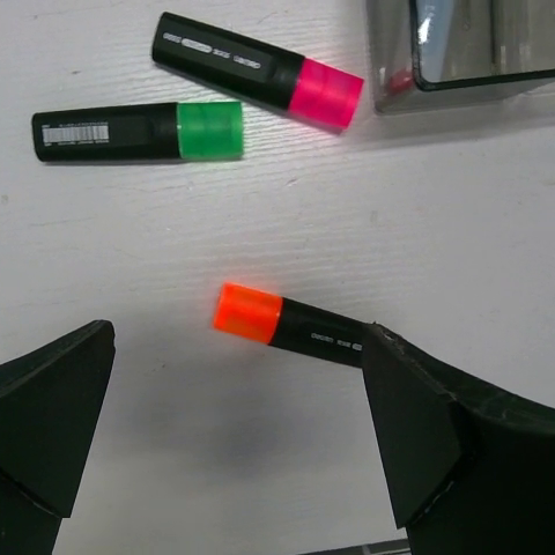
how long is the pink-ended highlighter @ (261, 72)
Tell me briefly.
Around 4 inches, longest side.
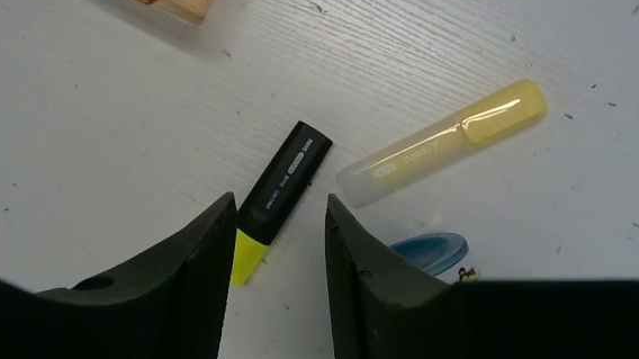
how long is the yellow-ended highlighter @ (516, 107)
Tell me briefly.
Around 5 inches, longest side.
